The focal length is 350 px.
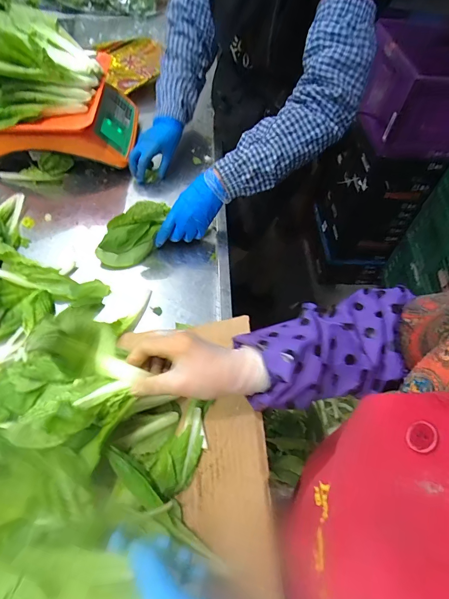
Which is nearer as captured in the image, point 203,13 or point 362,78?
point 362,78

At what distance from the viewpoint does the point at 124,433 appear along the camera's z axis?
1.413 feet

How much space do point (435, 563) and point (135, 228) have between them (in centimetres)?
53.7

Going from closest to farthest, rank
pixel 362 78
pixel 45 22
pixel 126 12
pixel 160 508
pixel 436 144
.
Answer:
pixel 160 508 < pixel 362 78 < pixel 45 22 < pixel 436 144 < pixel 126 12

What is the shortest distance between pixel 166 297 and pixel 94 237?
194mm

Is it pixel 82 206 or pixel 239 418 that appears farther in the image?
pixel 82 206

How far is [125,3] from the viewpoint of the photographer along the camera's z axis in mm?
1064

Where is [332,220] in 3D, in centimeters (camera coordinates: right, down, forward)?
(43.2, -31.4, 138.3)

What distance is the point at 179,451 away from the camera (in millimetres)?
429

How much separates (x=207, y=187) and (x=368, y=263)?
100.7 centimetres

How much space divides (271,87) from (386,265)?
933mm

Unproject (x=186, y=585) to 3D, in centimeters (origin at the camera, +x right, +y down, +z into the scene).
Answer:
(-3.0, 22.6, 27.3)

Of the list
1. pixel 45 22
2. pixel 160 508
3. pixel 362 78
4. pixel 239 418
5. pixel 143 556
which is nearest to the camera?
pixel 143 556

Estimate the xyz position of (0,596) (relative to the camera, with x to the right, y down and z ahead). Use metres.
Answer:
(-0.153, 0.202, 0.236)

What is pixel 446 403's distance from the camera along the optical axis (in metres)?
0.206

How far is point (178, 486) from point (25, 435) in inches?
7.04

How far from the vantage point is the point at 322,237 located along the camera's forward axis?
1.485 metres

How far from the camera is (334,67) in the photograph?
1.658 ft

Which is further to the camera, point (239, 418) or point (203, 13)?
point (203, 13)

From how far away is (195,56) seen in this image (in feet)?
2.293

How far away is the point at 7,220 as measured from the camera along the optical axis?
2.008ft

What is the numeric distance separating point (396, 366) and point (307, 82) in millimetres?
443

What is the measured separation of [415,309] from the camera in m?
0.344
